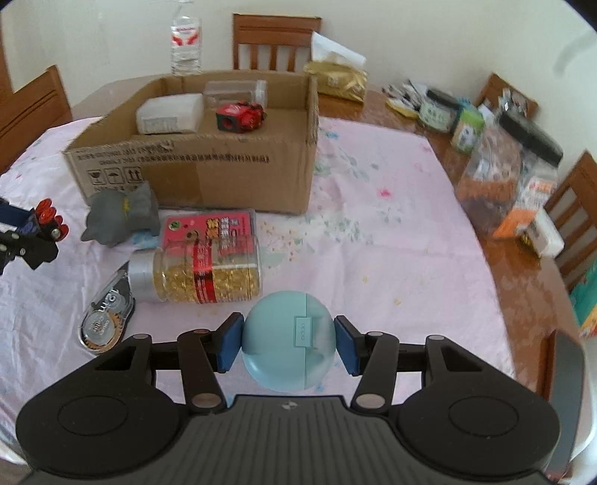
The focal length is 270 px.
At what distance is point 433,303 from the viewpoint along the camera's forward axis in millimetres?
214

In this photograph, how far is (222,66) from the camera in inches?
42.19

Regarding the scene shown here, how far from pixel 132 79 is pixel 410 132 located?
0.72 m

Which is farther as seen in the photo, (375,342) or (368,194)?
(368,194)

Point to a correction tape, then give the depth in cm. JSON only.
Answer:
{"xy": [106, 315], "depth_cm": 17.1}

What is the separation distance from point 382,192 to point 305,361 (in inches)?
9.30

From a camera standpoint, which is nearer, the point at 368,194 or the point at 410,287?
the point at 410,287

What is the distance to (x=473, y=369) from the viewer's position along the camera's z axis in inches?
2.58

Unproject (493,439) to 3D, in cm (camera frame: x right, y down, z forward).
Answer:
(4.1, 3.7, 3.5)

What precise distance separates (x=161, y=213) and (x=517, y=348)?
0.37m

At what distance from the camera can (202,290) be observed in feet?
0.57

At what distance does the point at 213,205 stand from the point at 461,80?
1.52 meters

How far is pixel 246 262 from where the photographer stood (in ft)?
0.57

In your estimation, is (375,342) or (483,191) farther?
(483,191)

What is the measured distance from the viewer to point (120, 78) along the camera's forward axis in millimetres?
1064

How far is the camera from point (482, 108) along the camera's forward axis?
3.190 ft

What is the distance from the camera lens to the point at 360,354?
0.10m

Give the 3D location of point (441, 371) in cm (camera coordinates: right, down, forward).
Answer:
(4.4, 3.3, 6.6)

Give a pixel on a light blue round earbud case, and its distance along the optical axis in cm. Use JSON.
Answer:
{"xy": [287, 348], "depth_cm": 12.4}
